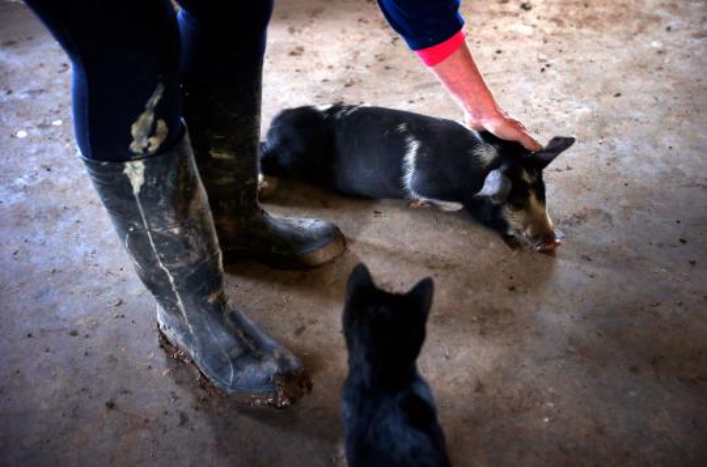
Input: How far does the rubber boot at column 191, row 275 lie from the point of view of this shot (metres)? Leave out the unit.
Output: 1.32
Input: The black and white piglet at column 415, row 165 is how far from the camera (metres)? Leave out the unit.
Output: 1.78
Input: Who's closer to the camera, the spot at pixel column 347, row 158 or the pink cuff?
Output: pink cuff
